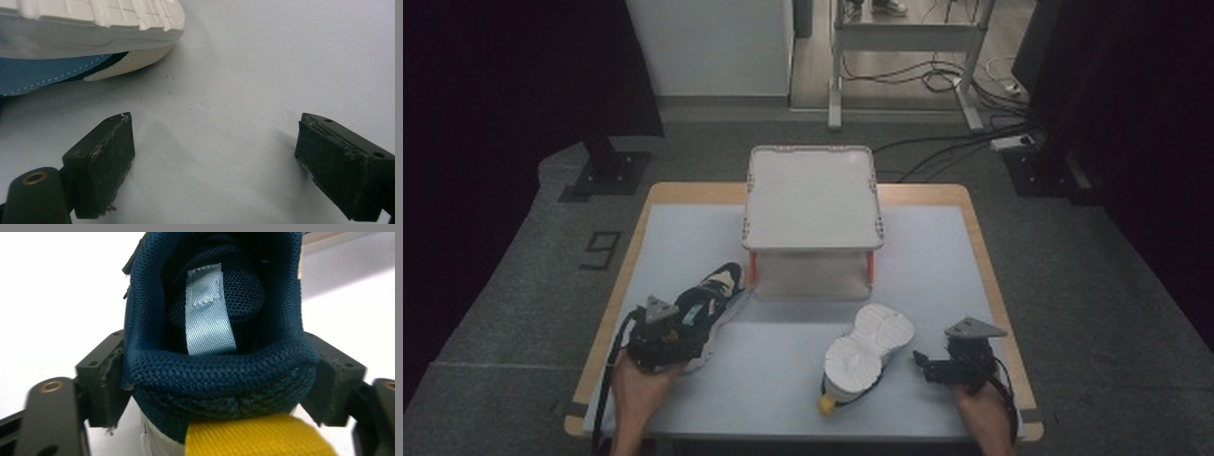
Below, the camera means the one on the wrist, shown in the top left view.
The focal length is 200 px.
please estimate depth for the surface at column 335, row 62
The depth is 12.8 centimetres.
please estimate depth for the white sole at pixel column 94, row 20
The depth is 7.1 centimetres.
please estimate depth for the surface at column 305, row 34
The depth is 14.1 centimetres.
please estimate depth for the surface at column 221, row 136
The depth is 10.8 centimetres.
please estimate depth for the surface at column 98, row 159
The depth is 6.3 centimetres.
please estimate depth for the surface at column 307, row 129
The depth is 7.8 centimetres.
